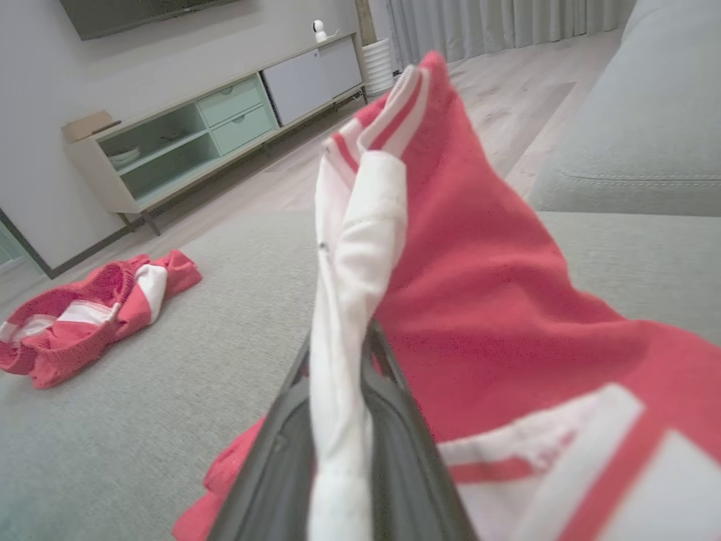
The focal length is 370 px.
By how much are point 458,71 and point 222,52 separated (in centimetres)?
173.7

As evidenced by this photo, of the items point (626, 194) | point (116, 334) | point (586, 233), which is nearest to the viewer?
point (586, 233)

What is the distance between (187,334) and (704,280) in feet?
1.126

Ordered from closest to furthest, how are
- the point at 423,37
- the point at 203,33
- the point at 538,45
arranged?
the point at 203,33, the point at 538,45, the point at 423,37

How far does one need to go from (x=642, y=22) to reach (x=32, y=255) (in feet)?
8.039

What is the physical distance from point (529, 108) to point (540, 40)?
174.6 centimetres

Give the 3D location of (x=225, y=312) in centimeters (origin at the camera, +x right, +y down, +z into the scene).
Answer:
(-11.5, 3.6, 30.7)

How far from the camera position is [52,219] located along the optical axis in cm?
171.7

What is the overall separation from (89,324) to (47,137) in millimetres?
1931

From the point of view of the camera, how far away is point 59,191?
68.12 inches

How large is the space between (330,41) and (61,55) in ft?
5.064

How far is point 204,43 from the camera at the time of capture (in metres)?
2.215

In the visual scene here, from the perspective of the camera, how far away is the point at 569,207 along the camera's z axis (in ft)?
1.443

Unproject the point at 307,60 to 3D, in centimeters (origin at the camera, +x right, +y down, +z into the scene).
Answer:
(-33.3, -130.2, 238.1)

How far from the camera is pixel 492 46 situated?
324.7 centimetres

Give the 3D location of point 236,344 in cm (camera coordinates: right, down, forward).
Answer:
(-9.1, 5.4, 26.4)

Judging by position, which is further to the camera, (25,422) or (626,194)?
(626,194)

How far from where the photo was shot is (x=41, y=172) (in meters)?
1.665

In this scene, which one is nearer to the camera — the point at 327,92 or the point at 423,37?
the point at 327,92

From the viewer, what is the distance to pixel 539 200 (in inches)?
18.65

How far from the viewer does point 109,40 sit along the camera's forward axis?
72.00 inches

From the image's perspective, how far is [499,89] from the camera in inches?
86.66
